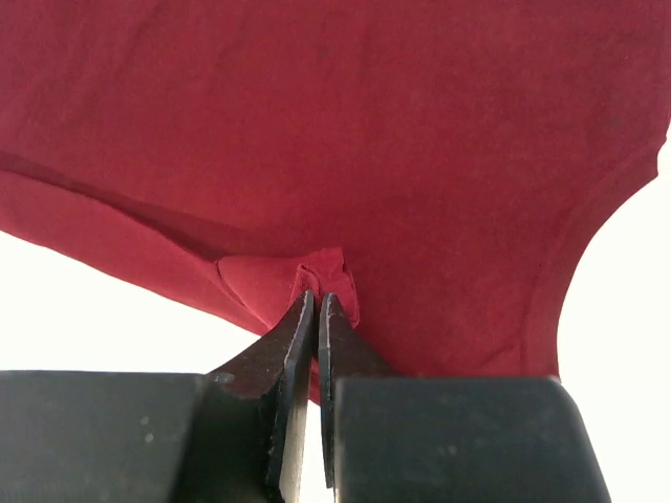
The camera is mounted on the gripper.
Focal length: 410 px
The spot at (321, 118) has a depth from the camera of 32.4 cm.
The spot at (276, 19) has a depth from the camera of 32.1 cm.
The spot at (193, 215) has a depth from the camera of 37.3 cm.
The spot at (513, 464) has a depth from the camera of 2.9 cm.
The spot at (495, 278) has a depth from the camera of 30.6 cm.
